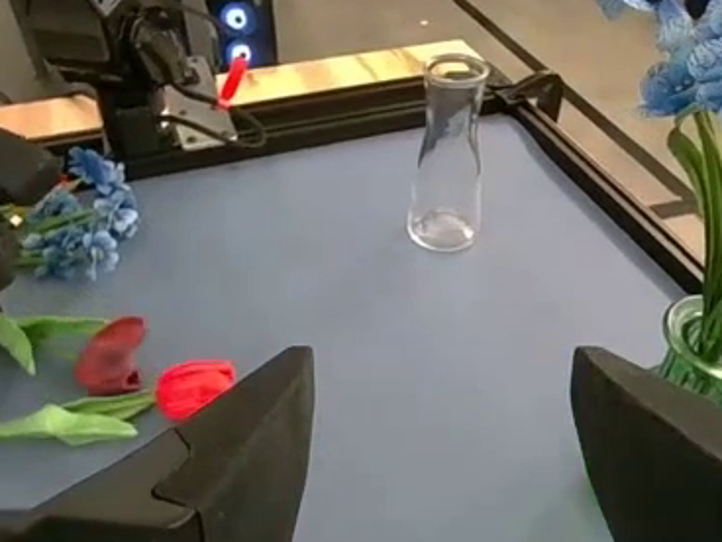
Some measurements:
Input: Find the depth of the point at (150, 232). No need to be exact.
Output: 53 centimetres
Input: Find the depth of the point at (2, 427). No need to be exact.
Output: 38 centimetres
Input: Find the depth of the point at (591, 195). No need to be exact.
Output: 56 centimetres
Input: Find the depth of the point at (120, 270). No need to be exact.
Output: 50 centimetres
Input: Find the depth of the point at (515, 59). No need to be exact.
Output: 271 centimetres
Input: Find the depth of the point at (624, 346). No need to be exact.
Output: 43 centimetres
